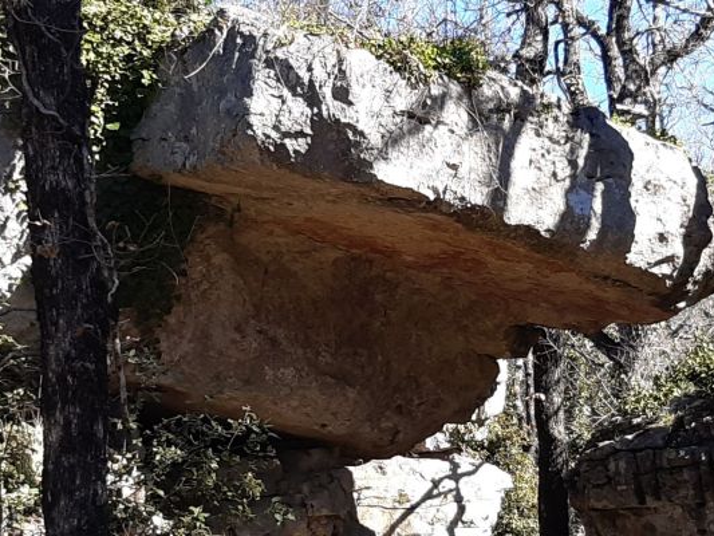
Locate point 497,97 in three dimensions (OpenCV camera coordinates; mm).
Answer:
(843, -1029, 9756)

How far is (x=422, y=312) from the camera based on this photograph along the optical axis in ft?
41.6

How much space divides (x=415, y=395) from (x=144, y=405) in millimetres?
2244

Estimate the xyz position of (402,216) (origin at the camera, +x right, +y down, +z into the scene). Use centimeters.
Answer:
(27, -32, 989)

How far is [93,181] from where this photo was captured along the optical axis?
794cm

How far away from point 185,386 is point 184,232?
48.8 inches

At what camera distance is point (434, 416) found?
1326 centimetres

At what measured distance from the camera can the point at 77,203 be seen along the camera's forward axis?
25.6 ft

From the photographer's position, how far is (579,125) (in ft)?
33.3

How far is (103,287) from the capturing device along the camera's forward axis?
312 inches

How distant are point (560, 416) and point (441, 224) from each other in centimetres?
574

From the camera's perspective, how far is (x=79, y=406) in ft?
25.2

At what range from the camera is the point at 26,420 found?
9.99 meters

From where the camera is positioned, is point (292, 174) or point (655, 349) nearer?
point (292, 174)

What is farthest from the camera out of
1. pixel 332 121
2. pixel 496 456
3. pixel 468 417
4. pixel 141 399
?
pixel 496 456

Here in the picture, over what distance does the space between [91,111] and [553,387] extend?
21.9ft

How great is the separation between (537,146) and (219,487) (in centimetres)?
293

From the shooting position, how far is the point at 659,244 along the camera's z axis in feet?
34.3

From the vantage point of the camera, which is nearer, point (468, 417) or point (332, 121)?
point (332, 121)

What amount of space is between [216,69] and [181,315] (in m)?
2.66

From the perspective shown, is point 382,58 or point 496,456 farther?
point 496,456

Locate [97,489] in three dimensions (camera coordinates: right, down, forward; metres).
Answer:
(-1.24, 1.06, 7.64)

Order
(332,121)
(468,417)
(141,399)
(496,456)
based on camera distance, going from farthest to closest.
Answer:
(496,456), (468,417), (141,399), (332,121)
